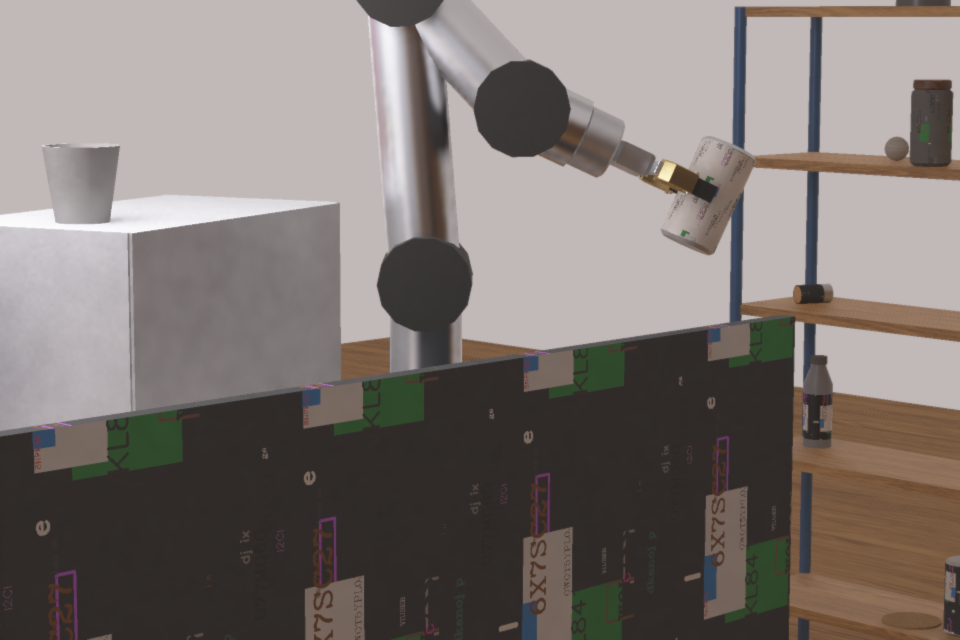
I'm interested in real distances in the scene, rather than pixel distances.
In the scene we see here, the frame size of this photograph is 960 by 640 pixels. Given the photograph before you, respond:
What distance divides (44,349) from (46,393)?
4.6 centimetres

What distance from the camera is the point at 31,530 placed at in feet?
5.915

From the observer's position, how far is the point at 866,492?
604.5 cm

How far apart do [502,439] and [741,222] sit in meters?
1.734

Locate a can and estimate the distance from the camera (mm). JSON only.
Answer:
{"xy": [702, 215], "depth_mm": 2510}

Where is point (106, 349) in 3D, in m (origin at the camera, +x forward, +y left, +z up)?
(2.311, 0.383, -0.030)

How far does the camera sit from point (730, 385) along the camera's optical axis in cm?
242.4

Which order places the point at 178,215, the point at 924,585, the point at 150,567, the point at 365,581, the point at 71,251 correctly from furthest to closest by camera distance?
the point at 924,585
the point at 178,215
the point at 71,251
the point at 365,581
the point at 150,567

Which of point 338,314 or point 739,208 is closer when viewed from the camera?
point 338,314

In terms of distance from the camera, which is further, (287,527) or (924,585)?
(924,585)

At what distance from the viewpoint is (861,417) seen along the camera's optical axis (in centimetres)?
718.0

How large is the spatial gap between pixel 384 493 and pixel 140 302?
389 millimetres

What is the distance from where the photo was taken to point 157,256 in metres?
2.326

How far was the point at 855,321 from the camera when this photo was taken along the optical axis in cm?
368.0

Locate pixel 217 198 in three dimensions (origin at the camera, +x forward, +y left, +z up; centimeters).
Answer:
(271.8, 31.7, 14.7)

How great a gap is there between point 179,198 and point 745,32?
1.390m

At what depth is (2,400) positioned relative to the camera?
237.9cm

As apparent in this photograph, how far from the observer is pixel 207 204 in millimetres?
2631
